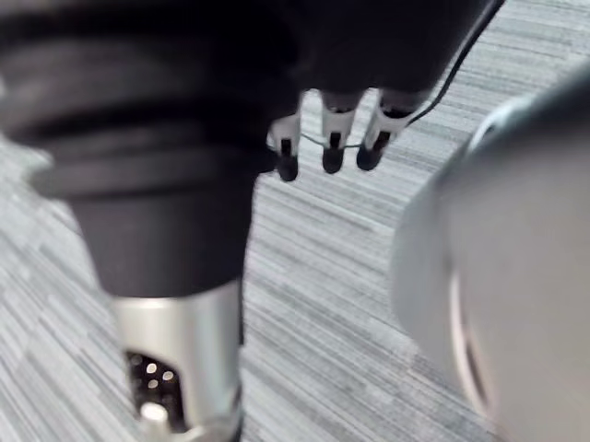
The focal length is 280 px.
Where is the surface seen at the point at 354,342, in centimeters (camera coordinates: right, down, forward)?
(14.7, 24.2, 60.8)

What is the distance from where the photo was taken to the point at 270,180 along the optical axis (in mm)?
781

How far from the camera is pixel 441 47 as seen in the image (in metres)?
0.06

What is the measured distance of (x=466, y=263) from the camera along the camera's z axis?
0.07 metres

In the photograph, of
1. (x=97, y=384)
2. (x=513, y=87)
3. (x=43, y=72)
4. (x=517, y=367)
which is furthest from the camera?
(x=97, y=384)

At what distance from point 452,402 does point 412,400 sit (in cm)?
6.8

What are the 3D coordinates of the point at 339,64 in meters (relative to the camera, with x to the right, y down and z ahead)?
(0.011, -0.036, 0.060)

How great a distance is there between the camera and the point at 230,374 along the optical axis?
6.3 cm

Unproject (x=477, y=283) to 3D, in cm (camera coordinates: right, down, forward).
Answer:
(4.7, 1.3, 6.8)

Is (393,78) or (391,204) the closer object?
(393,78)

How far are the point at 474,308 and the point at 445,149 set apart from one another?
648 millimetres

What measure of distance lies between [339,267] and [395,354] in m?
0.21

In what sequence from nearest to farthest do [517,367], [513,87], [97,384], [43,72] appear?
[43,72] → [517,367] → [513,87] → [97,384]

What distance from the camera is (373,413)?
56.3 cm

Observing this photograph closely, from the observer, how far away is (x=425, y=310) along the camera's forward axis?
0.10m

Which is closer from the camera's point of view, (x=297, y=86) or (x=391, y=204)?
(x=297, y=86)

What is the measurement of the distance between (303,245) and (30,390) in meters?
1.03

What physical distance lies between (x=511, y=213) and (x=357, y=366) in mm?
618

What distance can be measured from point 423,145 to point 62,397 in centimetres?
124.4

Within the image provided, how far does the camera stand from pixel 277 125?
0.12 meters

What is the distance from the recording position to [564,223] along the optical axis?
51mm

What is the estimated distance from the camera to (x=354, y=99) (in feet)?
0.27

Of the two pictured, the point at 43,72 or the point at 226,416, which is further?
the point at 226,416
